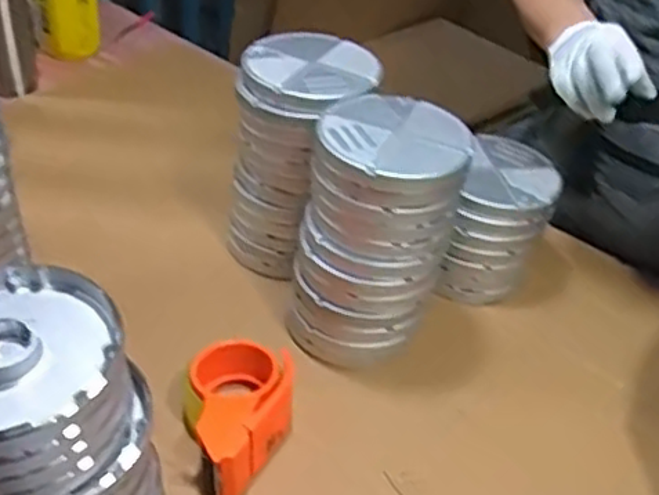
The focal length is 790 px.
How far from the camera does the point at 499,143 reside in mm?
864

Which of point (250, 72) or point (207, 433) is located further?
point (250, 72)

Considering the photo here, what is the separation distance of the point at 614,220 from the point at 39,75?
81.3 centimetres

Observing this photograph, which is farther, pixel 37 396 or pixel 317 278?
pixel 317 278

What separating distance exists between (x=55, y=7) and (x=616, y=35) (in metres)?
0.784

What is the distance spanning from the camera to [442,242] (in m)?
0.720

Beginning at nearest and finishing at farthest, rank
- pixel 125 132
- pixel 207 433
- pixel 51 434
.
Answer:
pixel 51 434 → pixel 207 433 → pixel 125 132

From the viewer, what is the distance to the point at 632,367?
805 mm

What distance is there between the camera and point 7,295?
508mm

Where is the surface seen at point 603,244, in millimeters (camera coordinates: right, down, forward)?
(324, -4, 945)

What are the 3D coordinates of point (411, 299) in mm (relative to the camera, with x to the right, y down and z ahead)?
(76, 48, 741)

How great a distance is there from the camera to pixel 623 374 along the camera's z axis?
0.800 metres

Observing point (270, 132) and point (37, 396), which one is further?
point (270, 132)

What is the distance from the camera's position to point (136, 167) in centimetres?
99.0

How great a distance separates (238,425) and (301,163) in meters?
0.271

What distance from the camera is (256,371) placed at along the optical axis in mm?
701

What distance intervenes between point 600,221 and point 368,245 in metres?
0.364

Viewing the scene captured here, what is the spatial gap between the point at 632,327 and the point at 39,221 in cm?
64.1

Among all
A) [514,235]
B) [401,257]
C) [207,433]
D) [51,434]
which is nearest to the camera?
[51,434]

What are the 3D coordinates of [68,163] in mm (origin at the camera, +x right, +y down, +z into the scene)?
(-323, -103, 970)

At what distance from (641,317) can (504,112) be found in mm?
1066

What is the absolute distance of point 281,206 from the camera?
2.680 feet

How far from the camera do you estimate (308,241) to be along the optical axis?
2.433 feet
